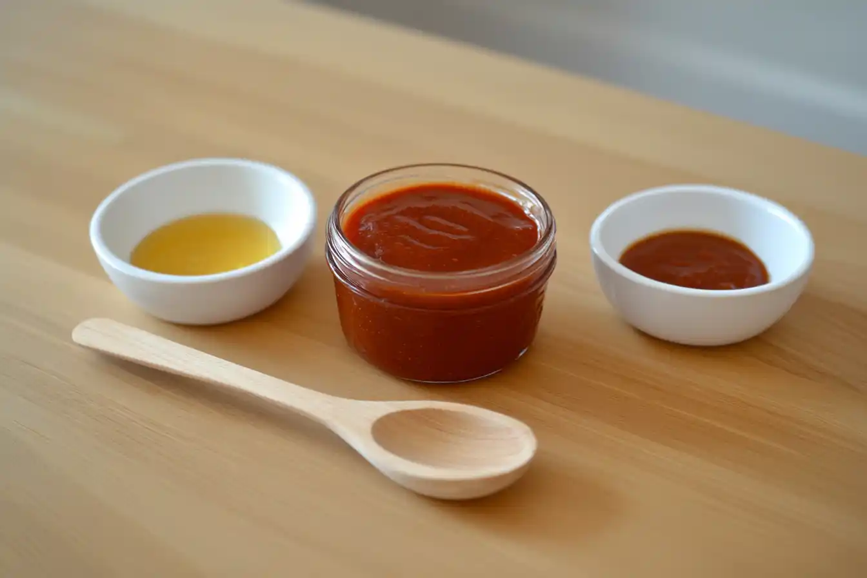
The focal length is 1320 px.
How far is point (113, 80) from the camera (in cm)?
66.1
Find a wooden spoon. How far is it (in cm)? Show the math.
Location: (367, 426)
Edge pixels: (75, 329), (523, 471)
Apparent size = sqrt((523 - 75)^2 + (471 - 329)^2) = 470 px
Real size: about 15.7 cm
Distance = focal length * real size / apparent size = 1320 * 15.7 / 470 = 44.1 cm
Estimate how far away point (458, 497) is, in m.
0.425
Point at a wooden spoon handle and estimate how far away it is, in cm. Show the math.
Location: (199, 366)
Edge pixels: (77, 327), (332, 410)
Apparent size = sqrt((332 - 77)^2 + (410 - 327)^2) = 268 px
Real size: about 9.4 cm
Distance = focal length * real size / apparent size = 1320 * 9.4 / 268 = 46.3 cm
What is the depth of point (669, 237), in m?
0.506
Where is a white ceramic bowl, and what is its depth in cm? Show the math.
Location: (204, 199)
Edge pixels: (93, 247), (314, 224)
Apparent size = sqrt((314 - 93)^2 + (247 - 224)^2) = 222 px
Real size: about 8.6 cm
Distance = focal length * real size / apparent size = 1320 * 8.6 / 222 = 51.1 cm
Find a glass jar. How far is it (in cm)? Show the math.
Location: (440, 300)
Edge pixels: (335, 289), (544, 289)
Apparent size = 544 - 335 = 209 px
Real size: about 7.3 cm
Distance = focal length * real size / apparent size = 1320 * 7.3 / 209 = 46.1 cm
